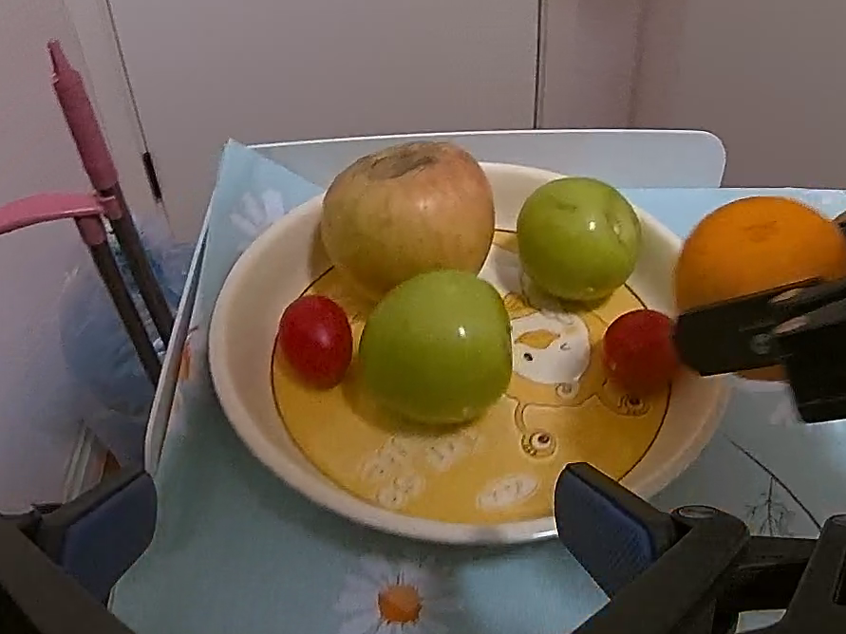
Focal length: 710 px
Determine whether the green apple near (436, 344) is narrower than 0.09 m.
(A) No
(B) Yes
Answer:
B
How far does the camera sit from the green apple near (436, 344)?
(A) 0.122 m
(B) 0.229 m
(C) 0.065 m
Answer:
B
